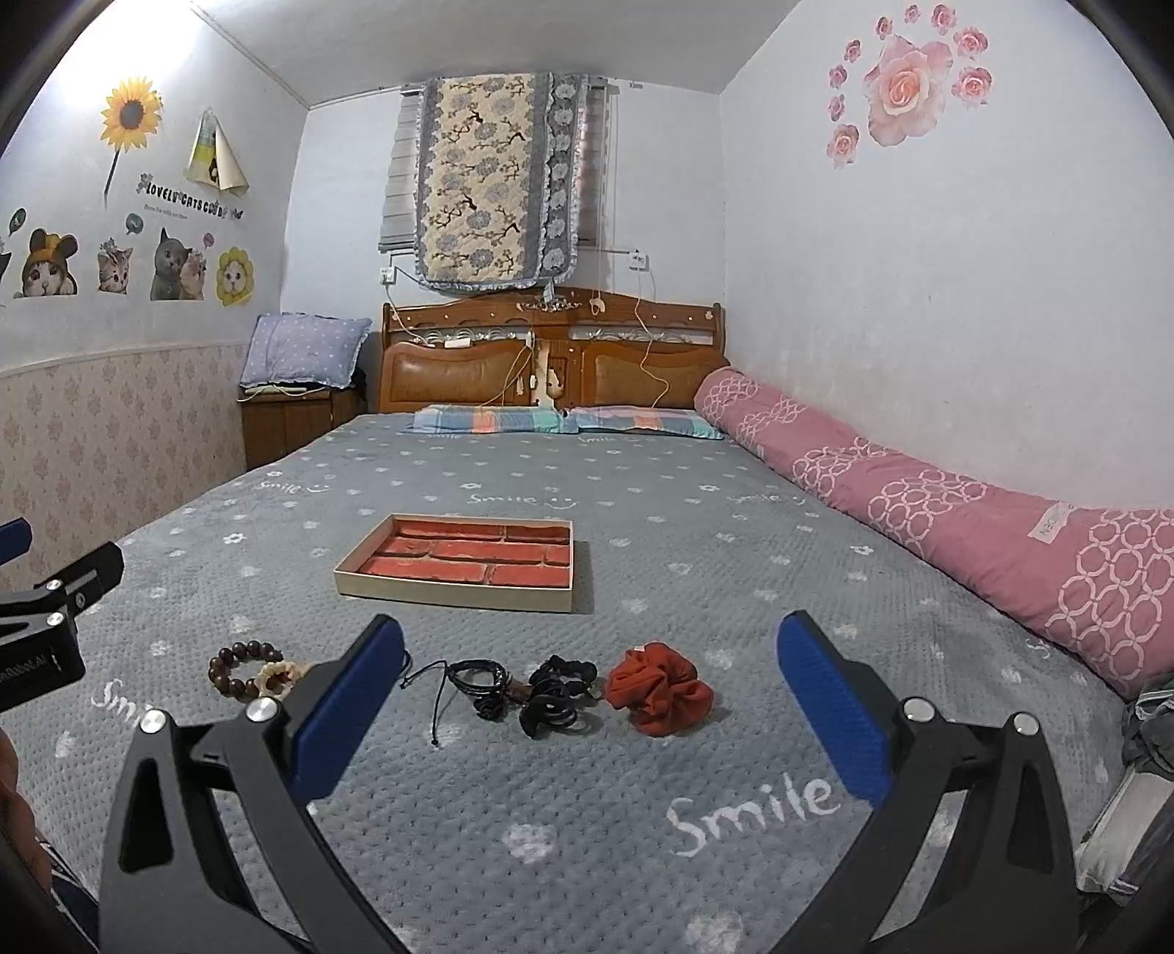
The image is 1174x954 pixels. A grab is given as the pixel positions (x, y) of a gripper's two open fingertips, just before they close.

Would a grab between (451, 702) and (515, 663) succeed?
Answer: Yes

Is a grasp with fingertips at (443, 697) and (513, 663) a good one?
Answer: Yes

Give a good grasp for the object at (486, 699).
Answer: [[435, 682], [519, 677]]

